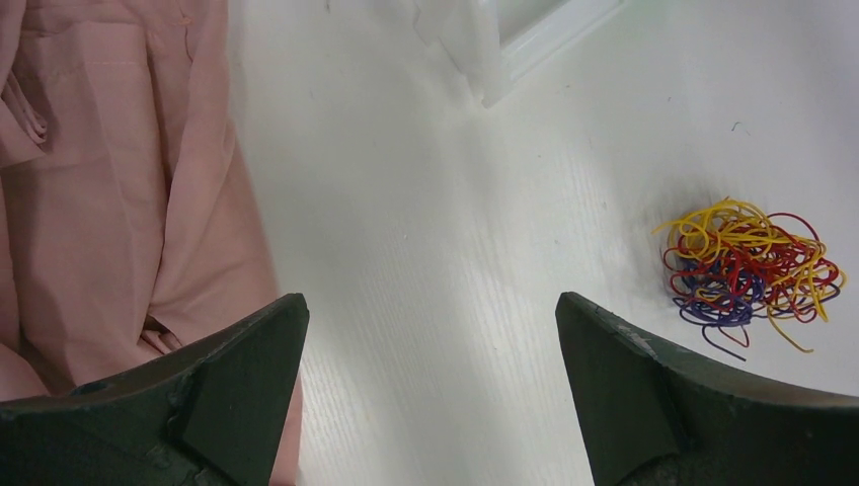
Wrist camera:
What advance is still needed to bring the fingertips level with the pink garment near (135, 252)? about 48 mm
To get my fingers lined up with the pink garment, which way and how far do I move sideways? 141 mm to the left
